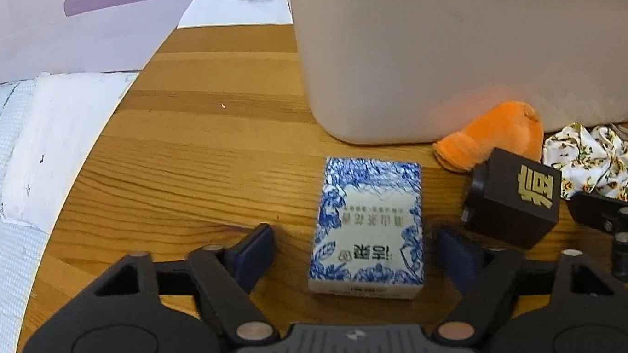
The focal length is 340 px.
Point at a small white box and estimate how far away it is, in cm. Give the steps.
Pixel: (367, 250)
Edge pixels: (317, 223), (421, 232)
Size in the image = √((421 − 317)² + (232 − 223)²) = 104 px
True size ≈ 4.5 cm
Distance from the camera = focal length × true size / size in the image = 340 × 4.5 / 104 = 14.7 cm
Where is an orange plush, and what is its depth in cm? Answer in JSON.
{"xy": [512, 125], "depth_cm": 15.6}
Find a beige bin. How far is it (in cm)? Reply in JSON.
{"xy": [436, 5], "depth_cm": 11.4}
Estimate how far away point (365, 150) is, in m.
0.196
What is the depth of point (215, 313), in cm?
6.5
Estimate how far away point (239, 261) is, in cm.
10.7
